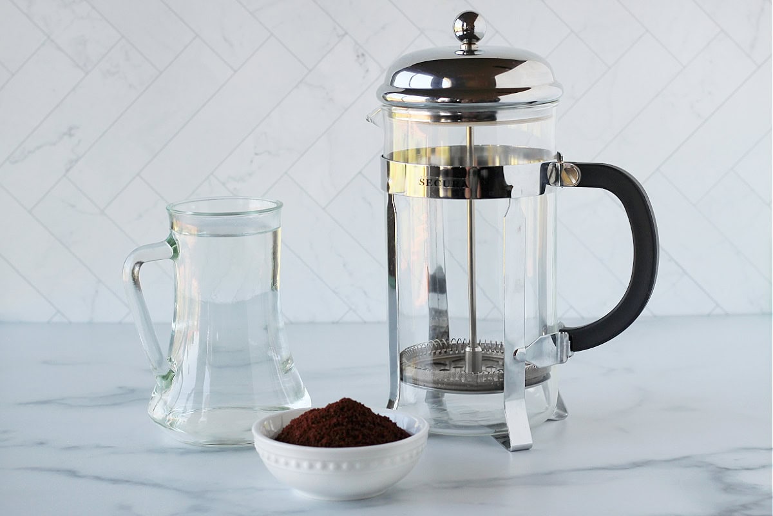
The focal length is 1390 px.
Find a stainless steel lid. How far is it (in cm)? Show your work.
Location: (469, 74)
Edge pixels: (386, 77), (553, 74)
Size in the image = √((553 - 386)² + (77 - 74)²) = 167 px
Actual size ≈ 9.1 cm
Distance from the camera = focal length × actual size / size in the image = 1390 × 9.1 / 167 = 75.7 cm
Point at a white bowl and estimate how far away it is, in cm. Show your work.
Location: (340, 461)
Edge pixels: (261, 458), (417, 460)
Size in the image = √((417 - 261)² + (460 - 458)²) = 156 px
Actual size ≈ 8.0 cm
Distance from the camera = focal length × actual size / size in the image = 1390 × 8.0 / 156 = 71.3 cm
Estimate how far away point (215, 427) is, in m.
0.79
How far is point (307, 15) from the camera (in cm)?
106.4
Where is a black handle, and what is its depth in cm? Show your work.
Location: (640, 255)
Edge pixels: (612, 338), (627, 173)
Size in the image = √((627 - 612)² + (338 - 173)²) = 166 px
Actual size ≈ 9.3 cm
Distance from the camera = focal length × actual size / size in the image = 1390 × 9.3 / 166 = 77.9 cm
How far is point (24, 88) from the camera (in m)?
1.07
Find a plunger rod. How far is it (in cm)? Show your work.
Location: (471, 346)
Edge pixels: (469, 126), (474, 372)
Size in the image = √((474 - 469)² + (372 - 126)²) = 246 px
Actual size ≈ 14.3 cm
Distance from the camera = focal length × actual size / size in the image = 1390 × 14.3 / 246 = 80.8 cm
